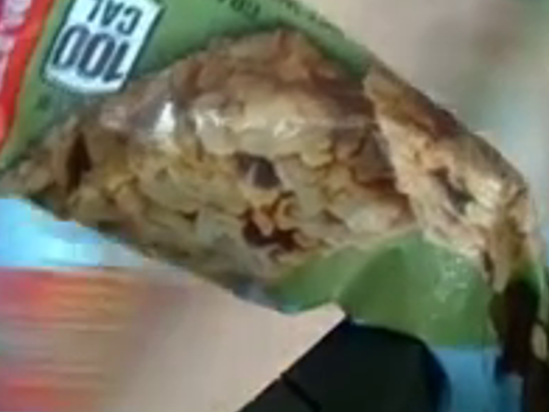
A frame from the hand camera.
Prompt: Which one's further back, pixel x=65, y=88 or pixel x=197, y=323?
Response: Of pixel x=65, y=88 and pixel x=197, y=323, the one with the larger depth is pixel x=197, y=323.

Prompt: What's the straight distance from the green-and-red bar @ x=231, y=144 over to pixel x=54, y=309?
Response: A string stretched from the green-and-red bar @ x=231, y=144 to pixel x=54, y=309 would measure 17.8 centimeters.

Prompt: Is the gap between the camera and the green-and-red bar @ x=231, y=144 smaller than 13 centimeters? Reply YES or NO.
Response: YES

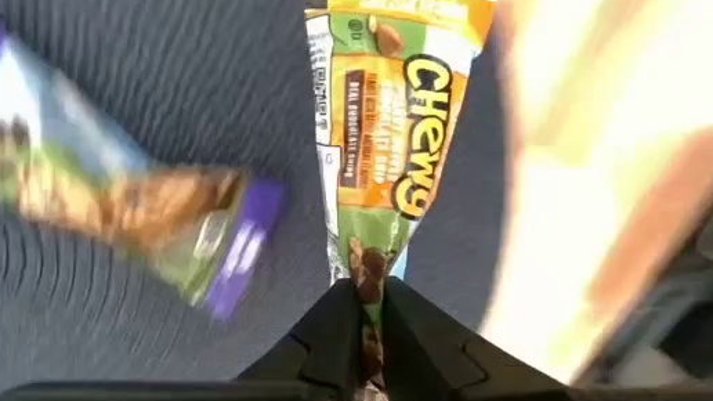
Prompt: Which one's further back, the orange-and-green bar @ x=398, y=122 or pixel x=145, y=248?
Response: Of the orange-and-green bar @ x=398, y=122 and pixel x=145, y=248, the one with the larger depth is pixel x=145, y=248.

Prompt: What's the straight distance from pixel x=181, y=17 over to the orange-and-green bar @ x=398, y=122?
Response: A string stretched from pixel x=181, y=17 to the orange-and-green bar @ x=398, y=122 would measure 6.9 centimeters.

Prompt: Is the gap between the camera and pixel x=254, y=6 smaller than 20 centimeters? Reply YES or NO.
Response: YES

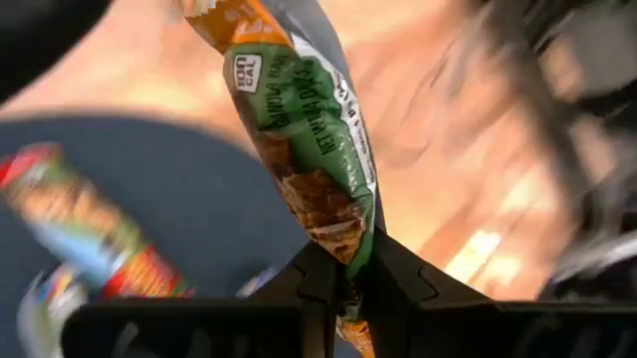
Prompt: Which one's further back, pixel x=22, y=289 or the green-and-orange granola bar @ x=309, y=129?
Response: Of pixel x=22, y=289 and the green-and-orange granola bar @ x=309, y=129, the one with the larger depth is pixel x=22, y=289.

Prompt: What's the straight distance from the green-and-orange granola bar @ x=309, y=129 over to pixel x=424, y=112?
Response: A string stretched from the green-and-orange granola bar @ x=309, y=129 to pixel x=424, y=112 would measure 34.2 centimeters.

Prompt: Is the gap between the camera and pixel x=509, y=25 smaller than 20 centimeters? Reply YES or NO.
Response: NO

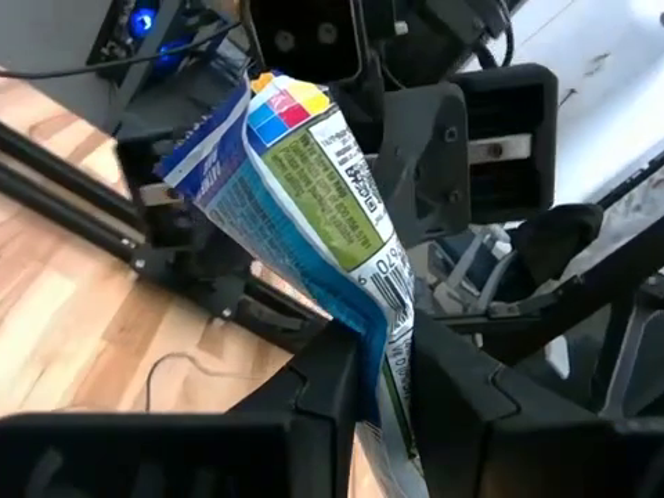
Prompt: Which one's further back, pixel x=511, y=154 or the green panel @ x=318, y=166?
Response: Of pixel x=511, y=154 and the green panel @ x=318, y=166, the one with the larger depth is pixel x=511, y=154.

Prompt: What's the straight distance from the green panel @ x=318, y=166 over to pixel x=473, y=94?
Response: A string stretched from the green panel @ x=318, y=166 to pixel x=473, y=94 would measure 11.7 centimeters.

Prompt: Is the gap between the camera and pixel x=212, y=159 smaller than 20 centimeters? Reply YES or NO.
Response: YES

